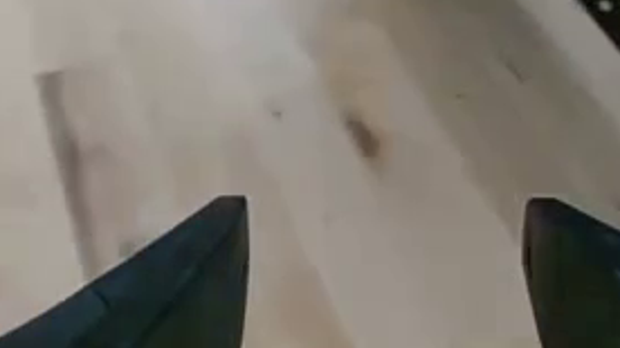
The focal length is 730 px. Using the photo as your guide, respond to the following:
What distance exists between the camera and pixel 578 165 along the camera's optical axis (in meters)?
0.352

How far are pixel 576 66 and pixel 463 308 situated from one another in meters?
0.163

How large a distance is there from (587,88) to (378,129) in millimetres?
120

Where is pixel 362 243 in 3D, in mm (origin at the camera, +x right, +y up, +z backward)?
(23, -29, -316)

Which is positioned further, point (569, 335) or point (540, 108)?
point (540, 108)

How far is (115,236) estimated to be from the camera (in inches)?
12.10

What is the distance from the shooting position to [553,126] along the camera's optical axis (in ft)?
1.190

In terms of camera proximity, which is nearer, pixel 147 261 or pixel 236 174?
pixel 147 261

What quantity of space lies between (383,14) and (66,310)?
1.141 ft

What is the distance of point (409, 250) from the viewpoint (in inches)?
12.49

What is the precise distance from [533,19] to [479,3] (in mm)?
32

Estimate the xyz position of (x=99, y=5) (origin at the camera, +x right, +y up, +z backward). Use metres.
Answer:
(-0.111, 0.090, -0.379)

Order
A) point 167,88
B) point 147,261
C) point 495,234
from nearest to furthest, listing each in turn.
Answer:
point 147,261 < point 495,234 < point 167,88

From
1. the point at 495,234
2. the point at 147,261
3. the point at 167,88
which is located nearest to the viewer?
the point at 147,261

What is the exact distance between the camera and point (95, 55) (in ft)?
1.182

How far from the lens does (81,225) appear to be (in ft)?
1.012

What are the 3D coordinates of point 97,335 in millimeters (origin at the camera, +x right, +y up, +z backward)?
(-18, -14, -65)

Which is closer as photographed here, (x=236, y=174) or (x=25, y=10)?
(x=236, y=174)

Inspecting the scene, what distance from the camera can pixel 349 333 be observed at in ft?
0.964

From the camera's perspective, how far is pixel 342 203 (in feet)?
1.072

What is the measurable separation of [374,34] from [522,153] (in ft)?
0.331

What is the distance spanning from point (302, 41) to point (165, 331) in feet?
1.055

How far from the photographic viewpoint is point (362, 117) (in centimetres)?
35.5
